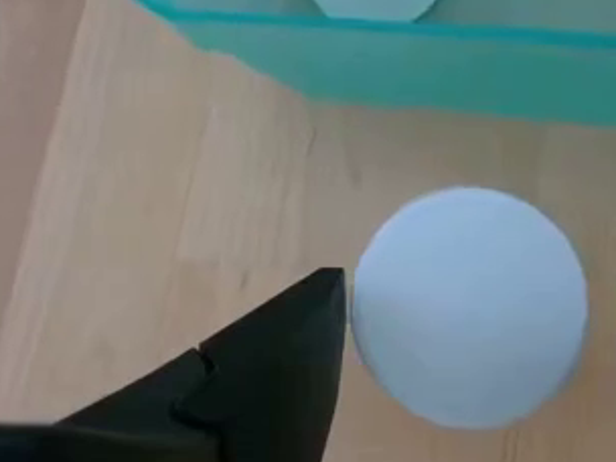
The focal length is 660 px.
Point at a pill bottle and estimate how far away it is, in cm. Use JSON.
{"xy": [469, 306], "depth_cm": 10.0}
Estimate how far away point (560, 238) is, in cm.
9.9
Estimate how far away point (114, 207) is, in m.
0.186
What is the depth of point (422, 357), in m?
0.099
